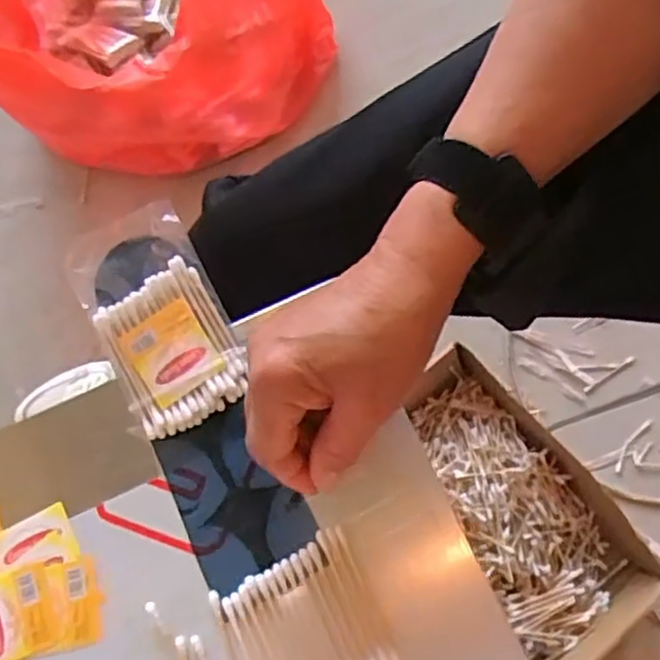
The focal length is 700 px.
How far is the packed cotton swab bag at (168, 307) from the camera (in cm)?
36.8
